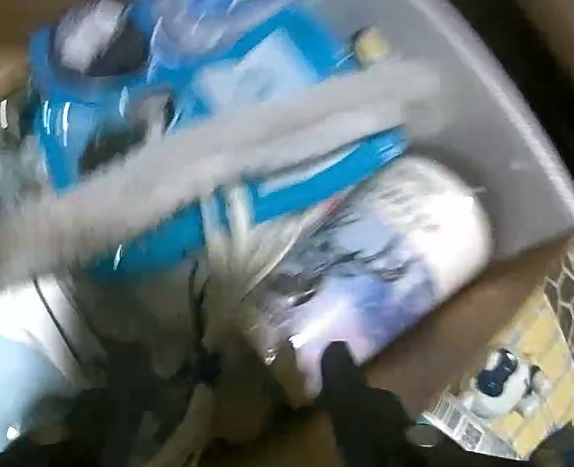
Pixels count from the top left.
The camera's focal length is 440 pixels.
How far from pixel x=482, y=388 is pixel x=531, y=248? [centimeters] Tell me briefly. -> Looks like 8.5 cm.
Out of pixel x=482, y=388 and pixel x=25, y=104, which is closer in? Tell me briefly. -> Pixel x=25, y=104, I think.
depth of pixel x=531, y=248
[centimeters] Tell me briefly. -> The camera is 20.0 cm from pixel x=531, y=248.
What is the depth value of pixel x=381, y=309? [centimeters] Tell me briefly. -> Roughly 17.7 cm from the viewpoint.
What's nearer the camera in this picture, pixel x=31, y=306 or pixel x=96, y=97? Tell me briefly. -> Pixel x=31, y=306 is closer.
